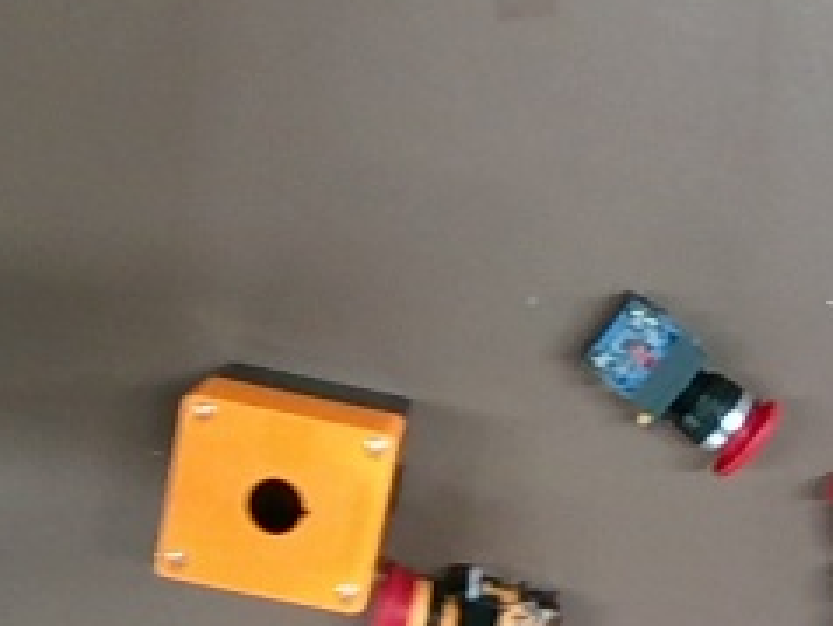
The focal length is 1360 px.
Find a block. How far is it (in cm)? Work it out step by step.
Pixel: (281, 459)
Endpoints: (174, 466), (391, 509)
Size in pixels = sqrt((391 - 174)^2 + (509 - 466)^2) = 221 px
Actual size ≈ 8.0 cm
Distance = focal length * actual size / size in pixels = 1360 * 8.0 / 221 = 49.2 cm
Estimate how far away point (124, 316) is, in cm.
54.2
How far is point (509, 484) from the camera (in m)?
0.561
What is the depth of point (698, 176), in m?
0.538
